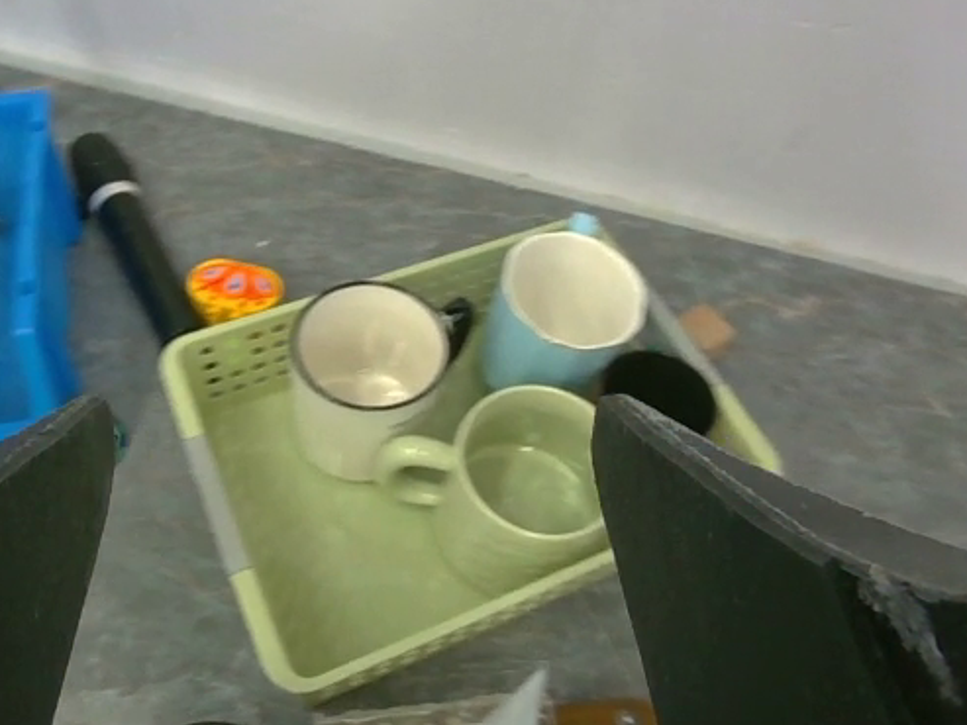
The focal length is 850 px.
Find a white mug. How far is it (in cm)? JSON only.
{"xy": [373, 341], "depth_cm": 50.2}
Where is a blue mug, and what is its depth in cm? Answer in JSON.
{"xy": [569, 304], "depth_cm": 50.4}
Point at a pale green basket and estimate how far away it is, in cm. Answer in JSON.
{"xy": [356, 602], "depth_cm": 48.3}
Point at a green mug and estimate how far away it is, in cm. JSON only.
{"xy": [507, 481], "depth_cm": 52.8}
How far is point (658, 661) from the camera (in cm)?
11.8
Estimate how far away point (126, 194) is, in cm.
61.7
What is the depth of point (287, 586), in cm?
48.7
